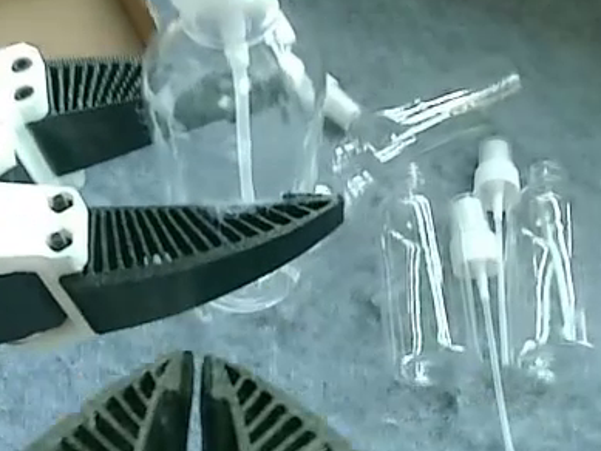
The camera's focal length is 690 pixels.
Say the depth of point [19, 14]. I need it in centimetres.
44.8 centimetres
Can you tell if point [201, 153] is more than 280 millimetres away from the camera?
no
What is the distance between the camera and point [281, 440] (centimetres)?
10.6 centimetres
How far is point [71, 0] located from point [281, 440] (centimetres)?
42.2 centimetres
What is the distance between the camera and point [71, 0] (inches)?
18.0 inches
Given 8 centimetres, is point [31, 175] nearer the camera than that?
no
